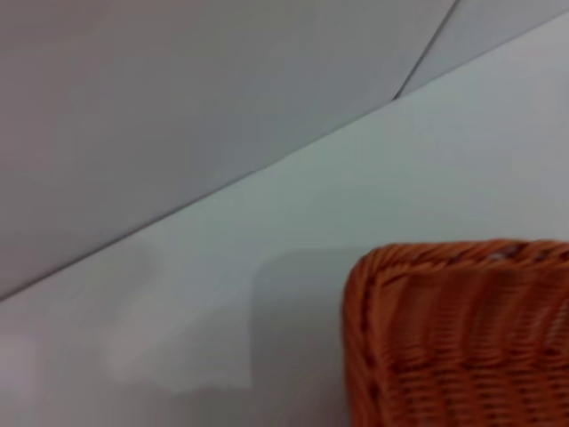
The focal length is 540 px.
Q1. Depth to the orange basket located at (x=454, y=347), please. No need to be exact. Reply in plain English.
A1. From where the picture was taken, the orange basket located at (x=454, y=347) is about 32 cm away.

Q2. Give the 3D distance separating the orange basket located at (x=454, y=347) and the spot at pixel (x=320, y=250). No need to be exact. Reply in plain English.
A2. In the real scene, the orange basket located at (x=454, y=347) and the spot at pixel (x=320, y=250) are separated by 10 cm, point to point.

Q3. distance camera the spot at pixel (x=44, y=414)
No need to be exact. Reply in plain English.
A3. The estimated depth of the spot at pixel (x=44, y=414) from the camera is 27 cm.

